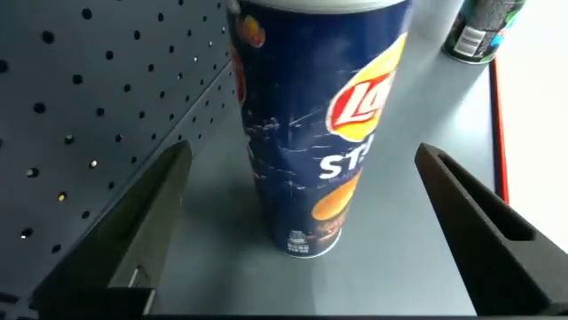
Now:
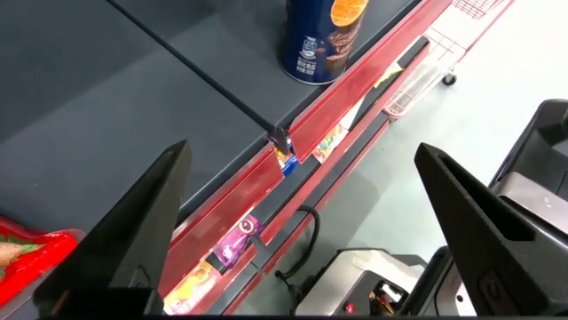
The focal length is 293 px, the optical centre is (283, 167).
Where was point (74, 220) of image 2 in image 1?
out of view
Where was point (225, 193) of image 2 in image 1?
out of view
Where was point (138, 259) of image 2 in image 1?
on the gripper
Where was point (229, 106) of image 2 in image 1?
out of view
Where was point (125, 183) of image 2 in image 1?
out of view
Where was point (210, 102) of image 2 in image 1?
out of view
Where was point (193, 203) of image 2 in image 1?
out of view
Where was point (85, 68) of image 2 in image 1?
out of view
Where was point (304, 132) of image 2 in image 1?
out of view
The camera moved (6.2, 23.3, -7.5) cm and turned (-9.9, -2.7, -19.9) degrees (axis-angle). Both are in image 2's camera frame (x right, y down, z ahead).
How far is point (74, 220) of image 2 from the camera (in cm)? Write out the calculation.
Same point in image 1: out of view, so can't triangulate
Depth ≈ 19.6 cm
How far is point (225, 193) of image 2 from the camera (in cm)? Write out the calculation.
Same point in image 1: out of view, so can't triangulate
Depth ≈ 21.9 cm
